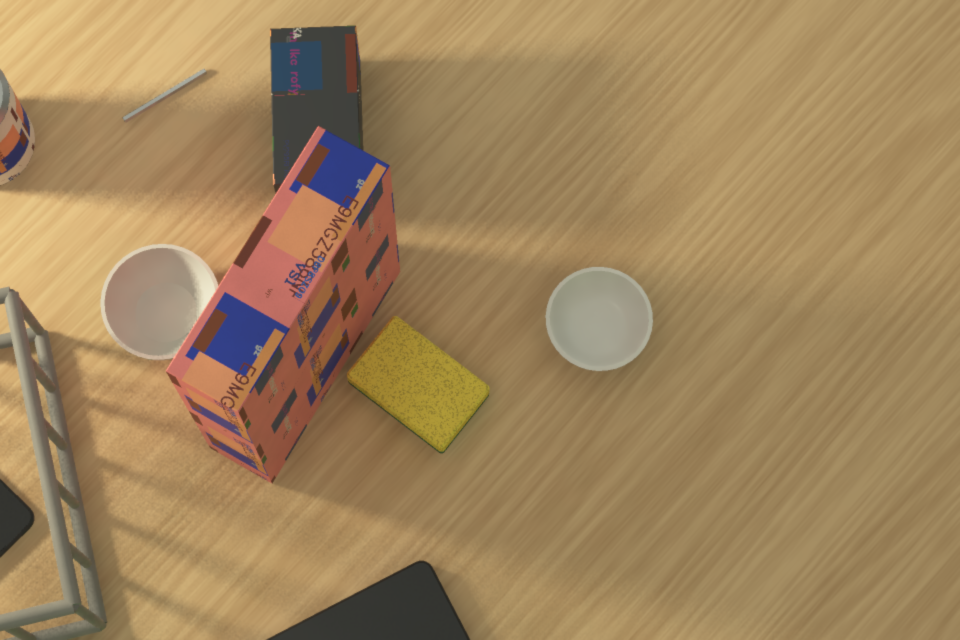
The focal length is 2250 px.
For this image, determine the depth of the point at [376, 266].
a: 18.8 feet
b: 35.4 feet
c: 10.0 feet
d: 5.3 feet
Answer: d
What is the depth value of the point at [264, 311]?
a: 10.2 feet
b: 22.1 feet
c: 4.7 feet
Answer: c
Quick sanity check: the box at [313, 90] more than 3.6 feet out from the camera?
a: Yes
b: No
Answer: a
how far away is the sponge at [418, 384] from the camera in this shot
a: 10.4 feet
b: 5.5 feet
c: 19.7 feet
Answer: b
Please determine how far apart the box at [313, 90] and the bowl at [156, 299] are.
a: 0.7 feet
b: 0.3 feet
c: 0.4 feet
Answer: a
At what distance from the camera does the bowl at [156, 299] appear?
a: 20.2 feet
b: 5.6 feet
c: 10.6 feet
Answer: b
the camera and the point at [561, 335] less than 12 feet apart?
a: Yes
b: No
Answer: a
